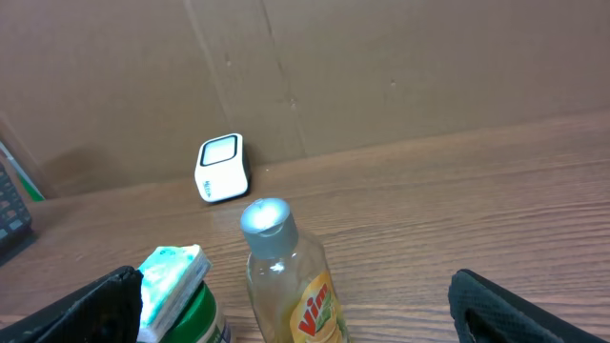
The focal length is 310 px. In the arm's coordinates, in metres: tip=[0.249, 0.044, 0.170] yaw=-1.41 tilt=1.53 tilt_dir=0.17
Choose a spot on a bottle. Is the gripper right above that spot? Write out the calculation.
Bottle: pixel (291, 289)
Where the gripper would land: below the image
Error right in the image ≈ -0.026 m
Error up in the image ≈ 0.065 m
Image right, in the arm's axes = (cos(yaw), sin(yaw)) = (cos(-1.41), sin(-1.41)) = (0.160, -0.987)
Image up, in the arm's axes = (-sin(yaw), cos(yaw)) = (0.987, 0.160)
Move = error right · image right + error up · image up = -0.026 · (0.160, -0.987) + 0.065 · (0.987, 0.160) = (0.060, 0.036) m
Goal = tip + move = (0.249, 0.044) + (0.060, 0.036) = (0.309, 0.080) m
Distance to move = √(0.060² + 0.036²) = 0.070 m
Lined up (within 0.02 m)? 0.070 ≥ 0.02, so no
